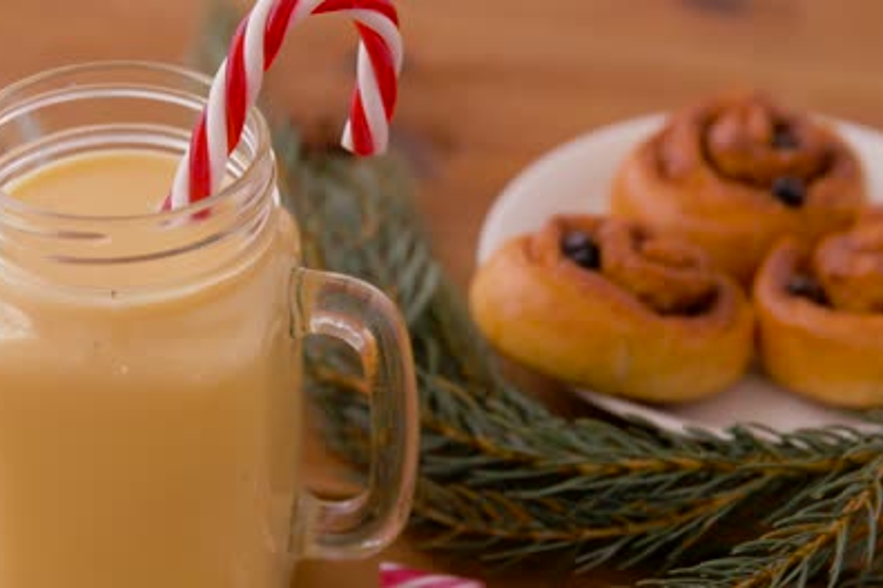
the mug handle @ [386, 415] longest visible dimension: 64 mm.
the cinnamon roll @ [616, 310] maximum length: 77 mm.
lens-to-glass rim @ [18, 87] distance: 544 mm.
